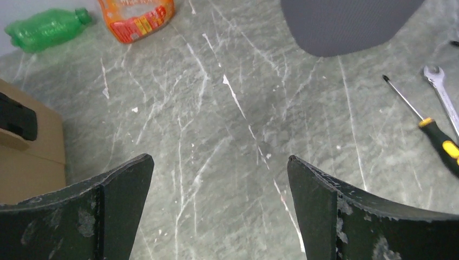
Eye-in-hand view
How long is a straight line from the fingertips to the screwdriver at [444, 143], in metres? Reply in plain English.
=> Close to 0.371 metres.
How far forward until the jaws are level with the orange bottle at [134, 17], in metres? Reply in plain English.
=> 0.375 metres from the fingertips.
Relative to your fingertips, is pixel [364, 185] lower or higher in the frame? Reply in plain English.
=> In the frame, pixel [364, 185] appears lower than the fingertips.
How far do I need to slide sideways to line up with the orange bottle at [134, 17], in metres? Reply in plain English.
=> 0.182 metres to the left to line up with the orange bottle at [134, 17].
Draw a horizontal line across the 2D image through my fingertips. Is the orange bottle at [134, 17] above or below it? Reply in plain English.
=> In the 2D image, the orange bottle at [134, 17] is above the fingertips.
